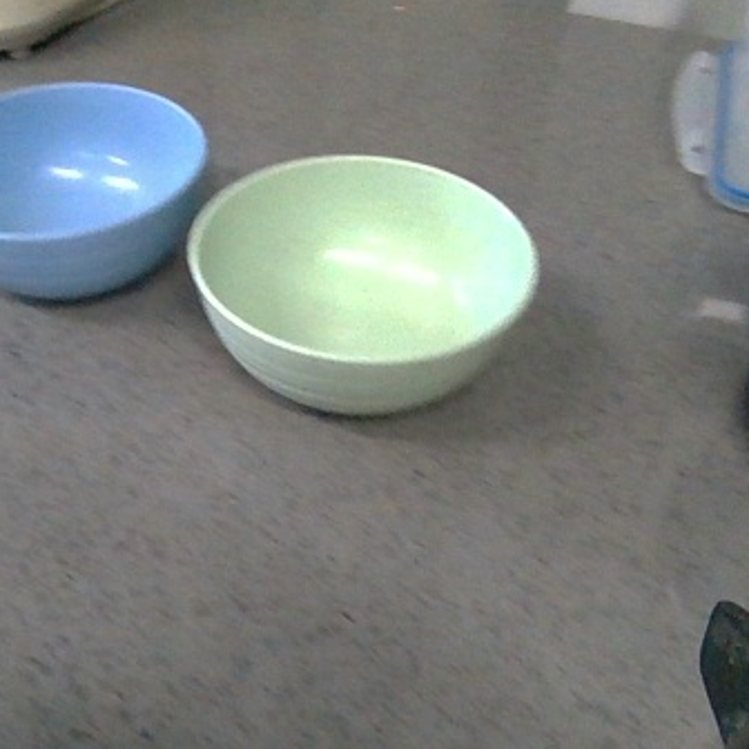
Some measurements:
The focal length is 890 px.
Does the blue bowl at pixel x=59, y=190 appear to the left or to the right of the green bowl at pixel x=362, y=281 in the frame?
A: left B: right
A
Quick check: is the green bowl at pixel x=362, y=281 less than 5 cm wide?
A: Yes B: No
B
